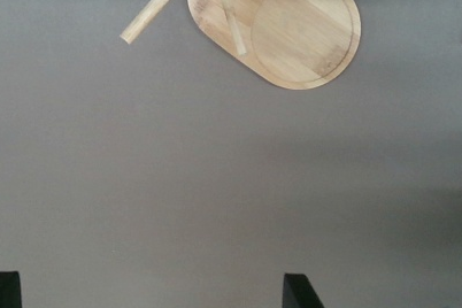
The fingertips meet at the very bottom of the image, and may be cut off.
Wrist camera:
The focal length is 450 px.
Euclidean distance to the oval wooden board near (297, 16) from fingertips (centimeters): 44.2
